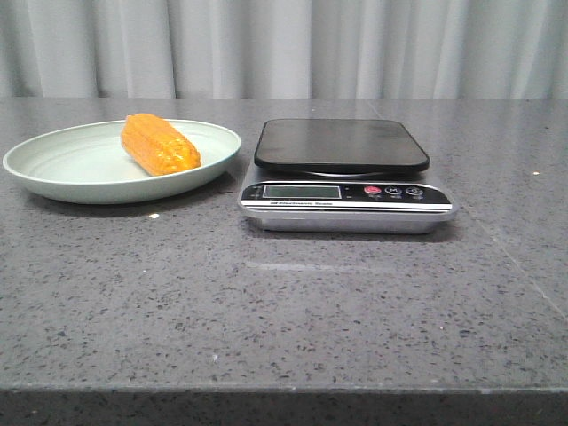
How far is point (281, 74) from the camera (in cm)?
76.3
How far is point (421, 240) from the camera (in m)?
0.288
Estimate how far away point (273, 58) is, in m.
0.764
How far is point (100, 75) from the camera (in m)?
0.801
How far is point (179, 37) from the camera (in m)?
0.773
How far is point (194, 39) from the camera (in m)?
0.770
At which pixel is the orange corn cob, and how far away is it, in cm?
(158, 146), 35.1 cm
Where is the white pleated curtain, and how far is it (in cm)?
(50, 49), 73.1 cm
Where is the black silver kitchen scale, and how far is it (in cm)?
(335, 174), 32.4 cm
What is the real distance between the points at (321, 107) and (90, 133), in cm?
49.1
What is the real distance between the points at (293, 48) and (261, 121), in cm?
16.9
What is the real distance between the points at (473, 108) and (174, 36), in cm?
57.2
